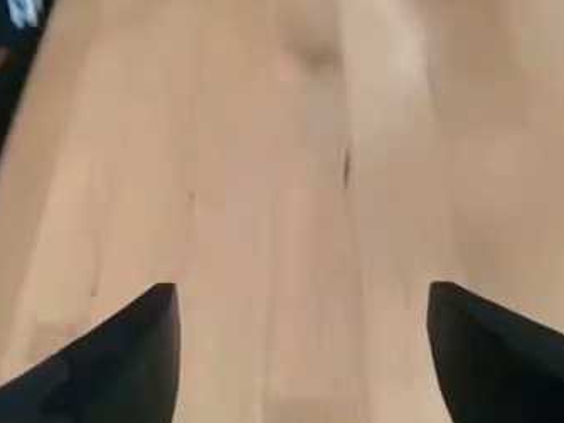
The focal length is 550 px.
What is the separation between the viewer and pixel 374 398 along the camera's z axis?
23.0cm

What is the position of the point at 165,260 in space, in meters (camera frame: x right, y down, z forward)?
(-0.062, 0.026, 0.286)

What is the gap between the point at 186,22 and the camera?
39.1 centimetres

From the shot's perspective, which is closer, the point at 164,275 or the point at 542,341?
the point at 542,341

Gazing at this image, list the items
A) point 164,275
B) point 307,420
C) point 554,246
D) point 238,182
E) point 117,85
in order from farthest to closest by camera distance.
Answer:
point 117,85 > point 238,182 > point 164,275 > point 554,246 > point 307,420

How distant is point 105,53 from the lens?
0.390 meters

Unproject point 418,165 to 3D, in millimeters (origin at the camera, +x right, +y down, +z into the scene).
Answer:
(70, -24, 289)

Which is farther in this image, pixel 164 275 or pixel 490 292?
pixel 164 275

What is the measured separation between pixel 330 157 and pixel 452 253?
0.084 meters

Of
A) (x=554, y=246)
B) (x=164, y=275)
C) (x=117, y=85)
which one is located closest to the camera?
(x=554, y=246)

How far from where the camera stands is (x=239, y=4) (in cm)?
39.0

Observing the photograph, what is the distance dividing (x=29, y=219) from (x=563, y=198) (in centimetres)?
28.9

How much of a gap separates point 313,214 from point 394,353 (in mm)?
82

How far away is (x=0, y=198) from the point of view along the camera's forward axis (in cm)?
33.4

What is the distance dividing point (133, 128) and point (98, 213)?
63mm

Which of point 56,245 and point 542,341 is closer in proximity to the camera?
point 542,341

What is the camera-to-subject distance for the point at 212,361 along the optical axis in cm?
25.1

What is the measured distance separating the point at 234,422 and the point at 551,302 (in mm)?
146

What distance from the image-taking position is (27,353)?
271mm

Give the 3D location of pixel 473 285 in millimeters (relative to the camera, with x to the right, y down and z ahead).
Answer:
(86, 33, 249)

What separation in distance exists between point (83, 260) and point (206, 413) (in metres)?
0.114

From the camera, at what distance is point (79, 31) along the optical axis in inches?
16.17

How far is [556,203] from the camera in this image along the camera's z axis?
26.4 centimetres
